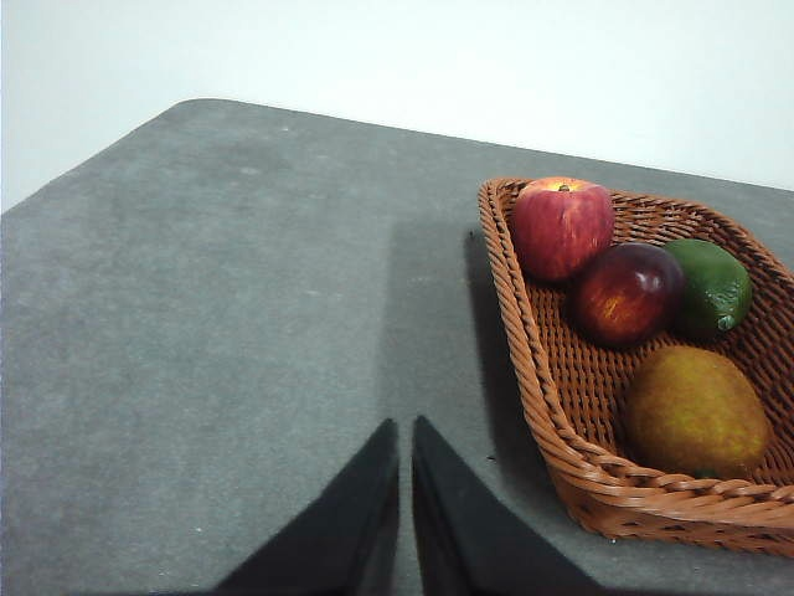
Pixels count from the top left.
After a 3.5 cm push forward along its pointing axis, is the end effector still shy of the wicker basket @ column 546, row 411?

Yes

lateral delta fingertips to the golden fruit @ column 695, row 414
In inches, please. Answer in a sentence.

To be in line with the golden fruit @ column 695, row 414, the fingertips should slide 5.1 in to the right.

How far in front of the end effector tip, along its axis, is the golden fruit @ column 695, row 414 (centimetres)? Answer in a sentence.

Along the gripper's pointing direction, the golden fruit @ column 695, row 414 lies ahead of the fingertips by 11.7 cm.

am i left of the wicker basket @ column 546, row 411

Yes

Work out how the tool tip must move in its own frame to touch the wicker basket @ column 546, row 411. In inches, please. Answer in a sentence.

Measured from the fingertips in the gripper's frame, the wicker basket @ column 546, row 411 lies 2.1 in to the right, 1.8 in down and 3.2 in forward.

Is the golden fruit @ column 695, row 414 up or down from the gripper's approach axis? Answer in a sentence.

For pointing at the golden fruit @ column 695, row 414, the required vertical shift in the gripper's own frame is down.

